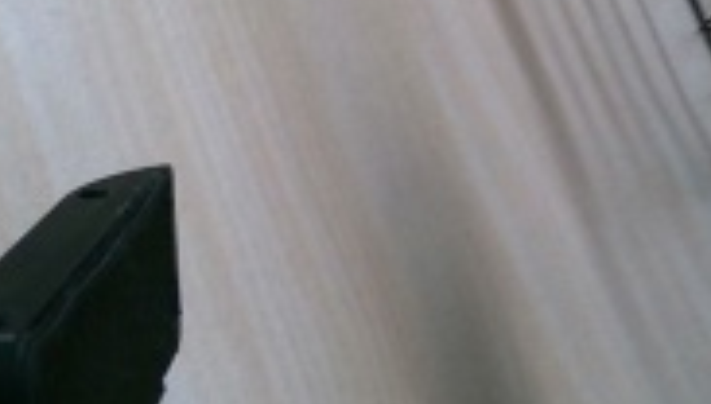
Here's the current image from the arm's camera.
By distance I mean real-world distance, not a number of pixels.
range the spot at pixel (437, 374) to the spot at pixel (227, 308)	44mm
depth to the spot at pixel (75, 157)	175mm
depth to the spot at pixel (33, 312)	69mm
range to the spot at pixel (99, 75)	176mm
the spot at pixel (184, 56) z distance from camera	175mm
the spot at pixel (437, 374) range from camera	169mm
